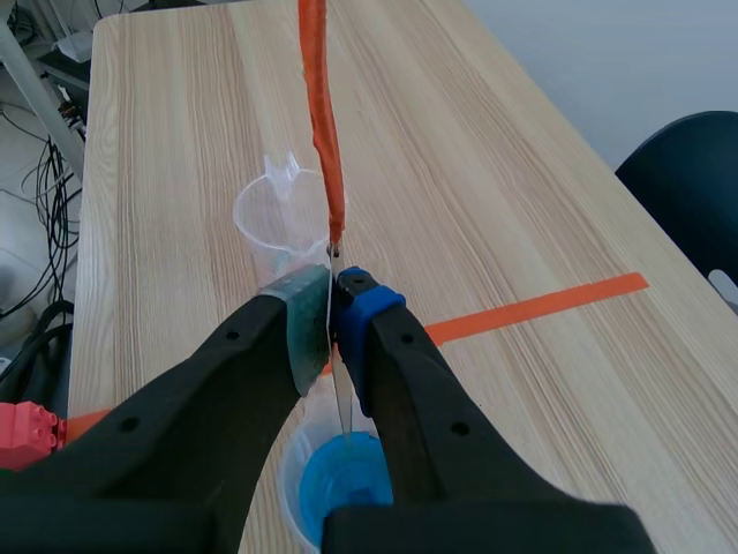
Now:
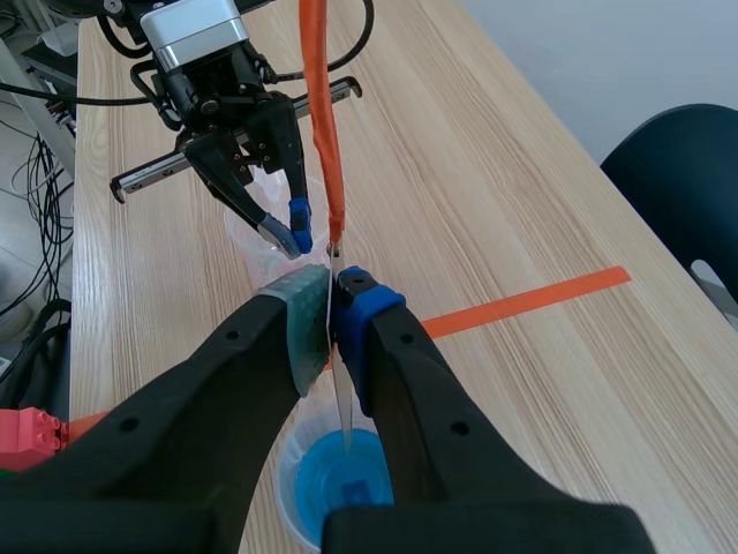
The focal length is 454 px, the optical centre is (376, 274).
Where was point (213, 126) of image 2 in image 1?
moved
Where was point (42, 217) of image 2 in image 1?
[49, 221]
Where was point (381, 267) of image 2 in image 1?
[391, 269]
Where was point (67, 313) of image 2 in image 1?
[70, 313]
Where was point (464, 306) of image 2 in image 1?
[476, 309]
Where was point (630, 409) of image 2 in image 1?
[650, 418]
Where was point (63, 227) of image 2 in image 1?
[71, 232]
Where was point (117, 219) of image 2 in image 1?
[124, 216]
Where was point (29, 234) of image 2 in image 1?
[35, 238]
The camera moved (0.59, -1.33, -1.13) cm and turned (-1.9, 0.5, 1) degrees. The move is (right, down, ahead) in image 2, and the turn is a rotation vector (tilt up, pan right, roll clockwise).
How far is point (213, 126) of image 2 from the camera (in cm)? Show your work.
Match in image 1: it moved, so can't triangulate
Depth by eye ≈ 28.4 cm
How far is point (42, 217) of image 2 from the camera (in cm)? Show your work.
Match in image 1: (49, 221)
Lens distortion: small
Without the rotation = (49, 221) rotated by (1.9, -0.5, -1) degrees = (41, 211)
Shift in y = 211 - 217 = -6 px, too small to triangulate
Depth by eye ≈ 131.2 cm
